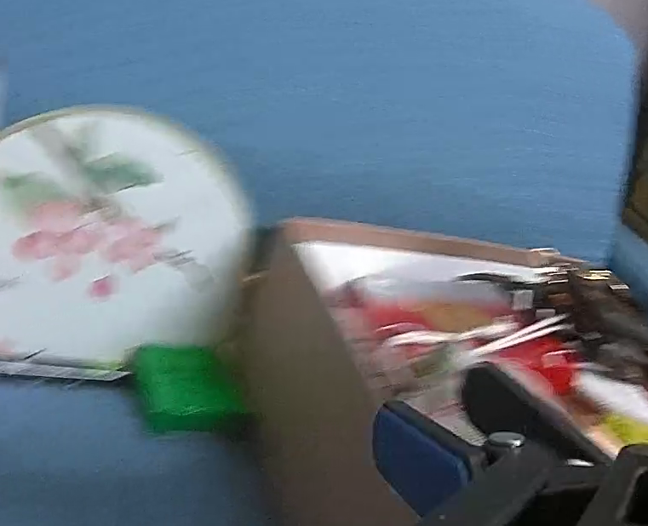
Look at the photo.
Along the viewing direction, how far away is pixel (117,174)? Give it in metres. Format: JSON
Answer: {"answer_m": 0.322}
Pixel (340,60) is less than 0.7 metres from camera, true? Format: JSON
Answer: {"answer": true}
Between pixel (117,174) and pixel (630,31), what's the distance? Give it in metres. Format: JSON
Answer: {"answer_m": 0.572}
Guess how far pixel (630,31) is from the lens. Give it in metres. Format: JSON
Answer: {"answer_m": 0.602}
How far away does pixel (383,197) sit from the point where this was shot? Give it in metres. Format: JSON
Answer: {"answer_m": 0.420}
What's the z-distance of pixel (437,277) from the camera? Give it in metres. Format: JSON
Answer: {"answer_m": 0.429}
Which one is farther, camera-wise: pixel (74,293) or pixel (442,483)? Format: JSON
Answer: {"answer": "pixel (74,293)"}
